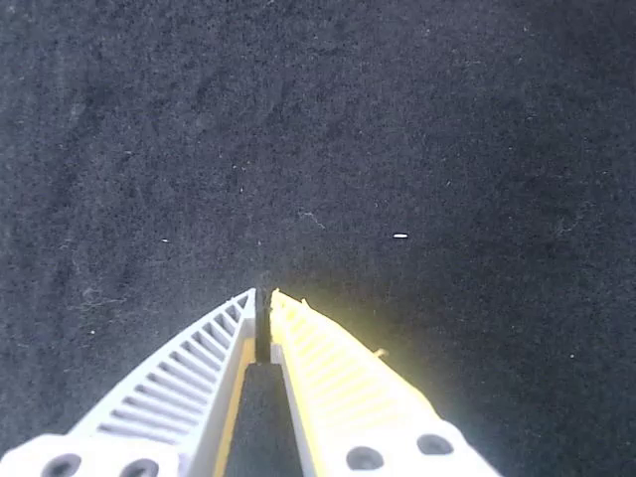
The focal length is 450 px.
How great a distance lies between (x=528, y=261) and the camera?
144 mm

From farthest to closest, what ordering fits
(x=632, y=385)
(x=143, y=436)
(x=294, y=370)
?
(x=632, y=385) → (x=294, y=370) → (x=143, y=436)

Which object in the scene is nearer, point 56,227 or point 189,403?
point 189,403

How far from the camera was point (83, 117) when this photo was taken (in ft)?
0.50

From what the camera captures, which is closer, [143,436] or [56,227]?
[143,436]

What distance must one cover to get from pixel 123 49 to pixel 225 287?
3.56 inches

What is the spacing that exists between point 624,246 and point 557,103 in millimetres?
51

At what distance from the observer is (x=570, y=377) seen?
0.14m

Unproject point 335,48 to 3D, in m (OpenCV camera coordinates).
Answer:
(0.010, -0.063, 0.155)

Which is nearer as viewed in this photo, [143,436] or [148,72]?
[143,436]

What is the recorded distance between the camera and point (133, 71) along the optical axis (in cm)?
15.6

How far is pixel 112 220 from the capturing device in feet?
0.48

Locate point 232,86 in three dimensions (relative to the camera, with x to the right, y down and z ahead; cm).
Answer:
(-2.5, -4.9, 15.4)

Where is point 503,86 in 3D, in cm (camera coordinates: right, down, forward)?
(6.6, -4.9, 15.3)

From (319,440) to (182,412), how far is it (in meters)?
0.03

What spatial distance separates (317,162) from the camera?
14.9 centimetres

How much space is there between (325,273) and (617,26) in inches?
5.29

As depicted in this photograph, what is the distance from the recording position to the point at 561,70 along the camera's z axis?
155 millimetres

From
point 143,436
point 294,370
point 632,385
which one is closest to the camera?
point 143,436

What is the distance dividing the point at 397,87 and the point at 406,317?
76 millimetres

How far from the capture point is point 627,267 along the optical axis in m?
0.14

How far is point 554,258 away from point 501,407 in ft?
0.16

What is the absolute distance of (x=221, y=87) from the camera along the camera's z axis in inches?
6.06
